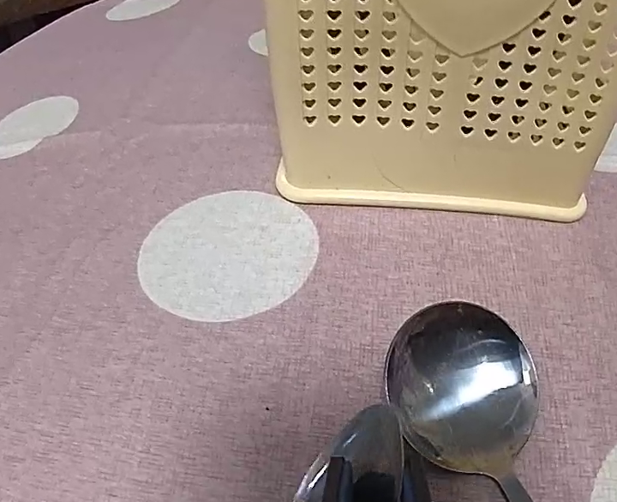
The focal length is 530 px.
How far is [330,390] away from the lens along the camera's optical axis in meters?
0.155

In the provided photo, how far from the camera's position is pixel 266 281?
189mm

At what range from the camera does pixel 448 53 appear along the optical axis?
0.162 metres

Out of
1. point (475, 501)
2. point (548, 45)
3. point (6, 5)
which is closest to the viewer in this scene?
point (475, 501)

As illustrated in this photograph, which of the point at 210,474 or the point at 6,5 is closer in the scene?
the point at 210,474

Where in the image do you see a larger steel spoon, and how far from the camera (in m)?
(466, 394), 0.129 m

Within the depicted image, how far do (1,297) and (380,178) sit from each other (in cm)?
16.4

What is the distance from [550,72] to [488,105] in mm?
26

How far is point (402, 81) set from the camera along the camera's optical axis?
175 mm

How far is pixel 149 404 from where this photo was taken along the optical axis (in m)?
0.156

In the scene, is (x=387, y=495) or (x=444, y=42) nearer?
(x=387, y=495)

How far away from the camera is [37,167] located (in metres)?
0.257

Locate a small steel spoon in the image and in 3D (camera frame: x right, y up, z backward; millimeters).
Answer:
[368,462], at (13, -47, -109)

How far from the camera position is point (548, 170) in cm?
19.2

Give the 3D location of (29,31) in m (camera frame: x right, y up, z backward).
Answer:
(-0.412, 0.332, -0.646)

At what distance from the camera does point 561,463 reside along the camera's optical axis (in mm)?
132

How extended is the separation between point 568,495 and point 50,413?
0.165m

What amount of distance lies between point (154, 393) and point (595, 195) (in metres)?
0.203

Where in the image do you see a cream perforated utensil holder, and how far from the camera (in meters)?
(458, 16), 0.151 meters

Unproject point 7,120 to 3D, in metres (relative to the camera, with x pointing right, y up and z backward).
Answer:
(-0.202, 0.093, -0.304)
